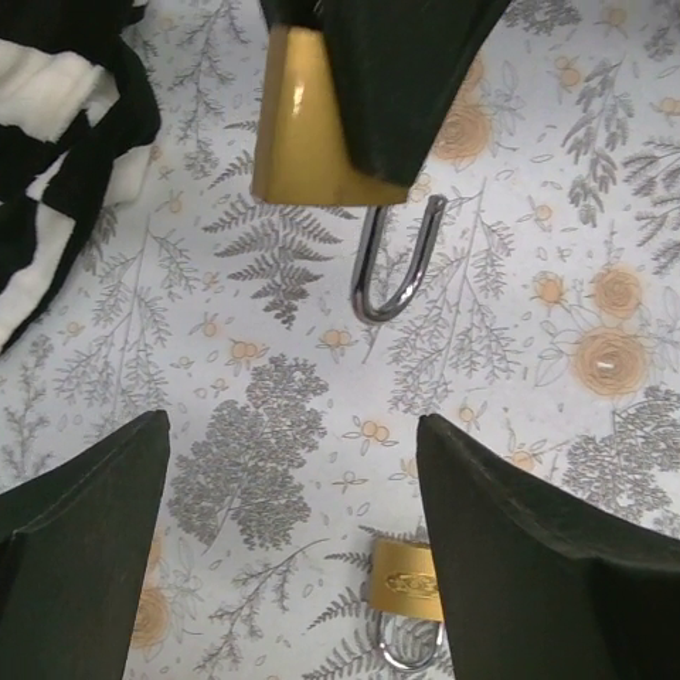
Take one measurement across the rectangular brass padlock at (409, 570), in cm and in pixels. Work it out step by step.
Real size ≈ 3.9 cm
Edges: (404, 615), (412, 544)
Apparent size = √((412 − 404)² + (615 − 544)²) = 71 px
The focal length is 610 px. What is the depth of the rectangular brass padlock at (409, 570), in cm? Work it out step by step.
Depth = focal length × real size / apparent size = 610 × 3.9 / 71 = 33.5 cm
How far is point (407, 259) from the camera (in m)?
0.381
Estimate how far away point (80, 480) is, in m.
0.098
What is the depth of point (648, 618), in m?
0.052
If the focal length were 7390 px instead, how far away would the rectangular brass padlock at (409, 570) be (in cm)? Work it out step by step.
Depth = focal length × real size / apparent size = 7390 × 3.9 / 71 = 405.9 cm
